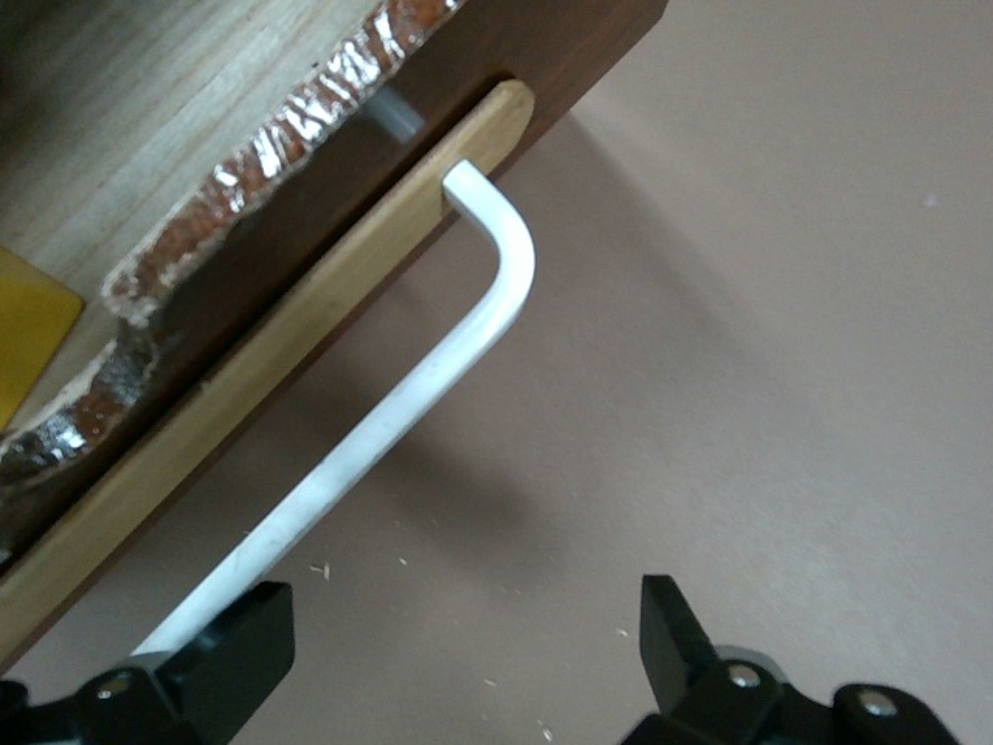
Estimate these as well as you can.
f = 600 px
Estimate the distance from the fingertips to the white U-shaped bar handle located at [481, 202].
11 cm

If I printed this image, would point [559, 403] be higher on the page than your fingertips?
yes

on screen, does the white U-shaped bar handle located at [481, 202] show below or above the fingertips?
above

